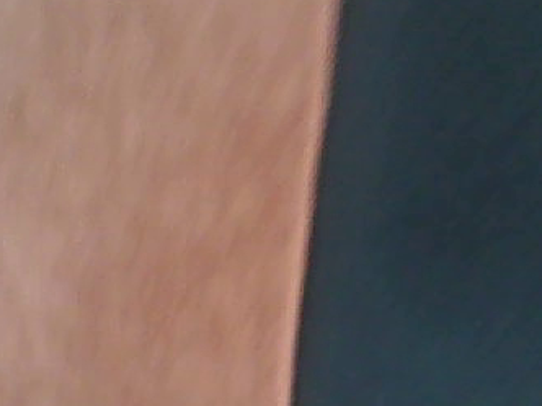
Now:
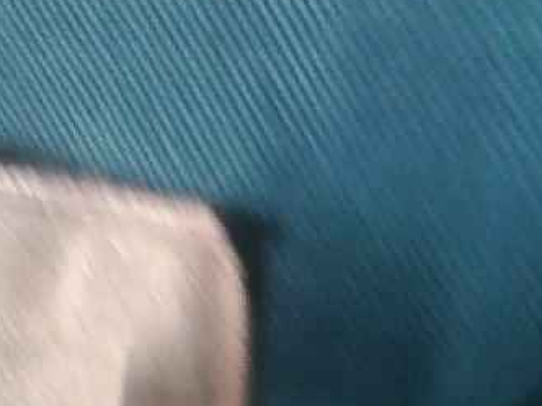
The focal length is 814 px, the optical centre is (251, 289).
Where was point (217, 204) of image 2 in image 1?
out of view
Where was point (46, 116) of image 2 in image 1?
out of view
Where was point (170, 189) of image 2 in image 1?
out of view
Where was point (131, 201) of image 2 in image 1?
out of view
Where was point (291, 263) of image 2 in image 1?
out of view
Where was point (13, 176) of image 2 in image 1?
out of view
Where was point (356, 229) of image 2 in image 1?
out of view
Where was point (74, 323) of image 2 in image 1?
out of view
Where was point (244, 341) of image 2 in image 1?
out of view
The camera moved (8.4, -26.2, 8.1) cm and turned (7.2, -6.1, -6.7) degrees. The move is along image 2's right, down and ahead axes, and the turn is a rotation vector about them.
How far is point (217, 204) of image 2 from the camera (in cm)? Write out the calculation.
Same point in image 1: out of view, so can't triangulate
Depth ≈ 12.8 cm
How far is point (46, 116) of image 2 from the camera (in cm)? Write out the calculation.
Same point in image 1: out of view, so can't triangulate
Depth ≈ 13.7 cm
